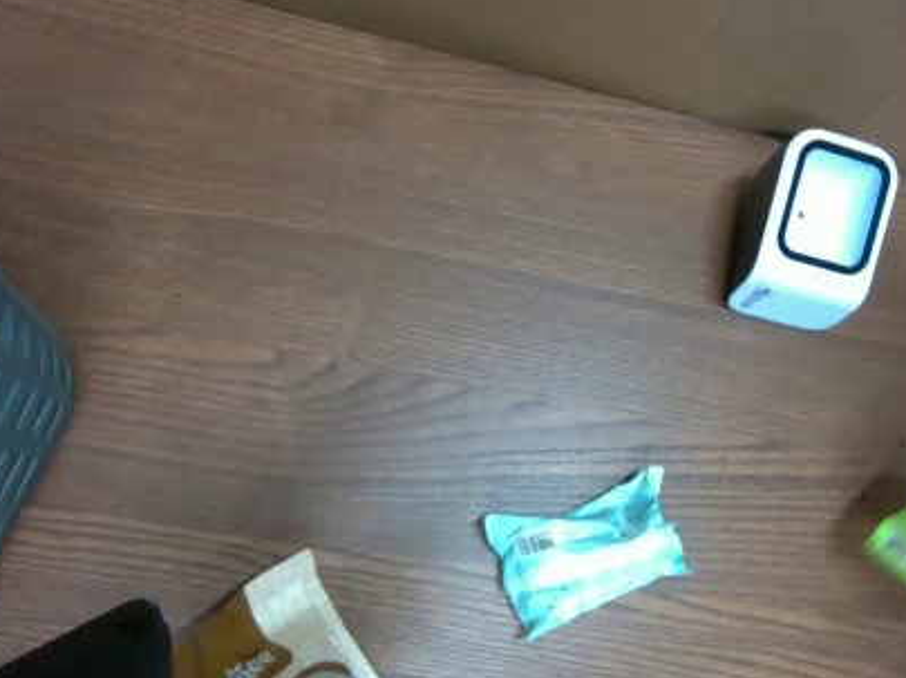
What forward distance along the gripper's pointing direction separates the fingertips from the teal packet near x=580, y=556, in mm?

319 mm.

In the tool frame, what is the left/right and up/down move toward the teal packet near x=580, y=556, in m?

0.023 m to the right, then 0.244 m down.

